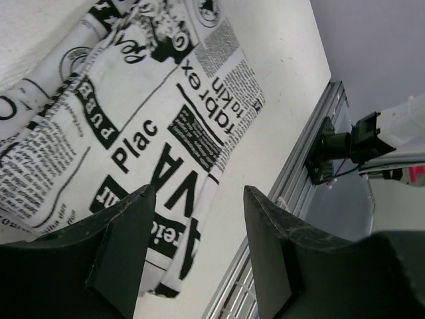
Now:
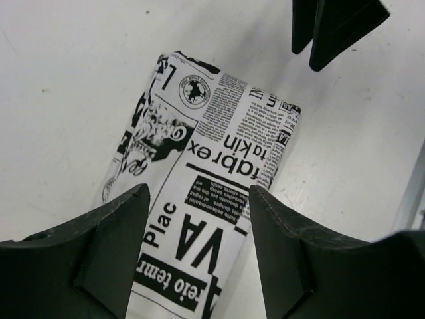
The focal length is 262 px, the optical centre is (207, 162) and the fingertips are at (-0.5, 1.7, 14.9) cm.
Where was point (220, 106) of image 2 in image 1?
[221, 42]
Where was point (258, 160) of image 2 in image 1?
[234, 116]
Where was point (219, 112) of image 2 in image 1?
[218, 47]
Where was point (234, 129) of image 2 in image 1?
[223, 75]
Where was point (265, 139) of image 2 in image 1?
[244, 100]
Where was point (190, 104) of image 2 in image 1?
[200, 15]
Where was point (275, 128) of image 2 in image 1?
[254, 95]
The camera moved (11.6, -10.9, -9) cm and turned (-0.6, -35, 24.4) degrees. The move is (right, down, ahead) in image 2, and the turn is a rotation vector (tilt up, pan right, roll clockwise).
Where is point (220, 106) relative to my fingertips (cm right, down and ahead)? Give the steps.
Same point in image 1: (221, 42)
Lens distortion: small
Corrected for the turn = (221, 42) rotated by (0.6, 35, -24.4) degrees = (335, -16)
Parallax in y = -16 - 106 = -122 px
Pixels from centre = -16 - 162 = -178 px
Depth = (focal length * move down - pixels from centre * move ahead) / parallax = (262 * (-10.9) - (-178) * (-9)) / (-122) = (-2855.8 - 1602) / (-122) = -4457.8 / (-122) = 36.5 cm
Right of the camera = (x - centre x) * depth / focal length = (220 - 207) * 36.5 / 262 = 1.8 cm
Down from the camera = (y - centre y) * depth / focal length = (106 - 162) * 36.5 / 262 = -7.8 cm
Offset = (right, down, depth) - fingertips = (1.8, -7.8, 36.5) - (-0.5, 1.7, 14.9) = (2.3, -9.5, 21.6) cm
Between the fingers? no
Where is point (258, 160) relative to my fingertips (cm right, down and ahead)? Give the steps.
Same point in image 1: (234, 116)
Lens distortion: small
Corrected for the turn = (234, 116) rotated by (0.6, 35, -24.4) degrees = (394, 51)
Parallax in x = 394 - 258 = 136 px
Pixels from centre = 394 - 207 = 187 px
Depth = (focal length * move right - pixels from centre * move ahead) / parallax = (262 * 11.6 - 187 * (-9)) / 136 = (3039.2 - (-1683)) / 136 = 4722.2 / 136 = 34.7 cm
Right of the camera = (x - centre x) * depth / focal length = (258 - 207) * 34.7 / 262 = 6.8 cm
Down from the camera = (y - centre y) * depth / focal length = (160 - 162) * 34.7 / 262 = -0.3 cm
Offset = (right, down, depth) - fingertips = (6.8, -0.3, 34.7) - (-0.5, 1.7, 14.9) = (7.3, -2.0, 19.8) cm
Between the fingers? no
